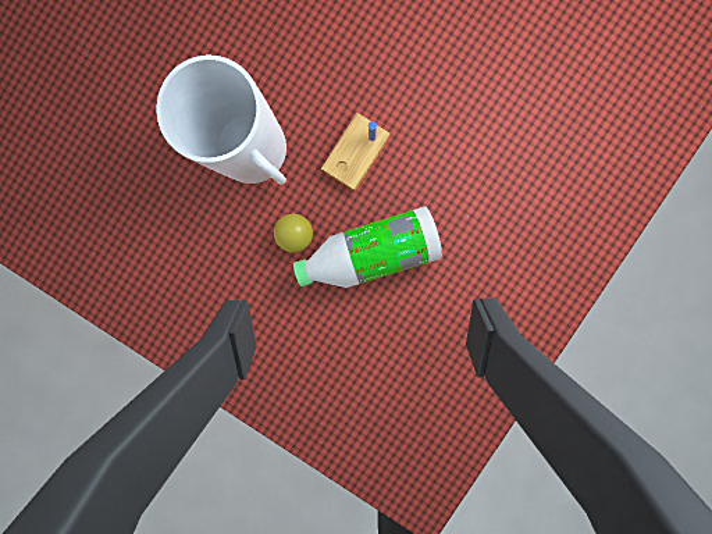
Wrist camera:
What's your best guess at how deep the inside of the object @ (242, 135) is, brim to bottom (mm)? around 124 millimetres
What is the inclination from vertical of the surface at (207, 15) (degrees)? around 90°
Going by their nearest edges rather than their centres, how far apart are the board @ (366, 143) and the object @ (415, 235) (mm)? around 47 millimetres
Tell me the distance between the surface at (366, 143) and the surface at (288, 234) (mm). around 144 millimetres
